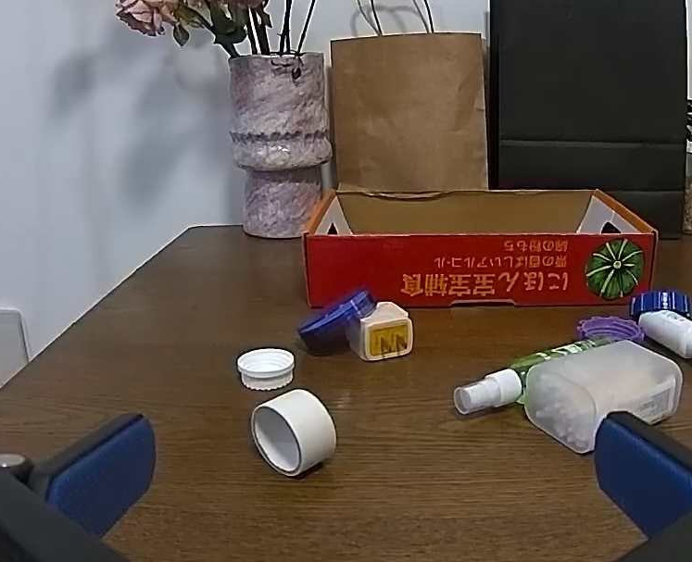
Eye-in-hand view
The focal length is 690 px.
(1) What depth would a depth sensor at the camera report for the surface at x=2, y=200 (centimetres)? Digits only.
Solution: 105.7
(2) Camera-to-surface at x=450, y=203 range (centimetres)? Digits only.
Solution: 82.9
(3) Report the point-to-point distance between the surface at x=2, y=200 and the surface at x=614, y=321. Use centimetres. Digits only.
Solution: 96.9
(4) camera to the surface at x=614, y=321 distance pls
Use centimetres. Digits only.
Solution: 52.9
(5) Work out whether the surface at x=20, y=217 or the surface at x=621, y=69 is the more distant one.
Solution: surface at x=20, y=217
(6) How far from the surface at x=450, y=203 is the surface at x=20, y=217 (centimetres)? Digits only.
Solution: 71.0
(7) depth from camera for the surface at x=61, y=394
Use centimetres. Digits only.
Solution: 47.9
